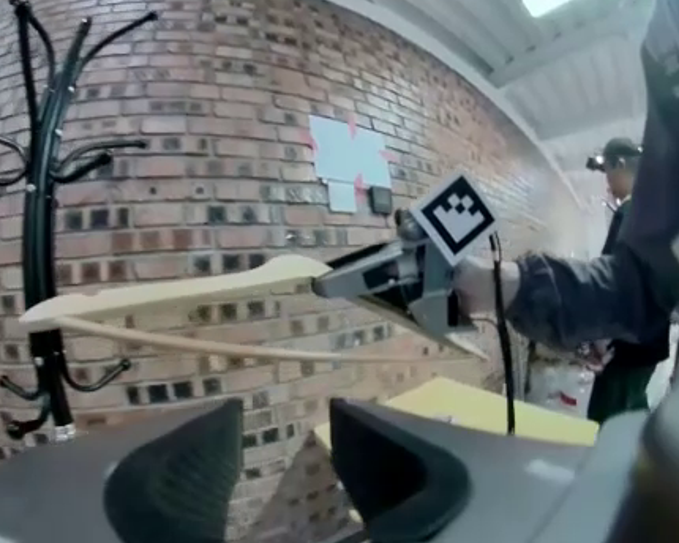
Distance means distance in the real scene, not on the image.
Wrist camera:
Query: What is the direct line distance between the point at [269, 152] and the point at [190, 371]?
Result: 60.5 centimetres
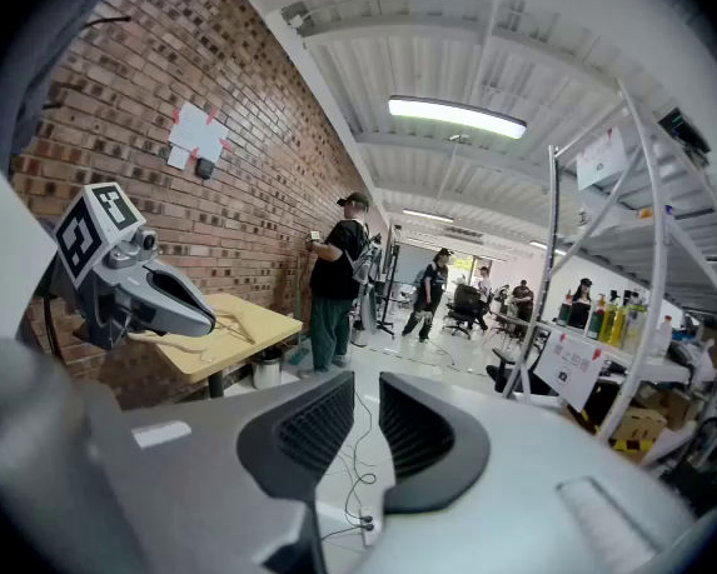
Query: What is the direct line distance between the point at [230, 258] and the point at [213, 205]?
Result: 34.2 centimetres
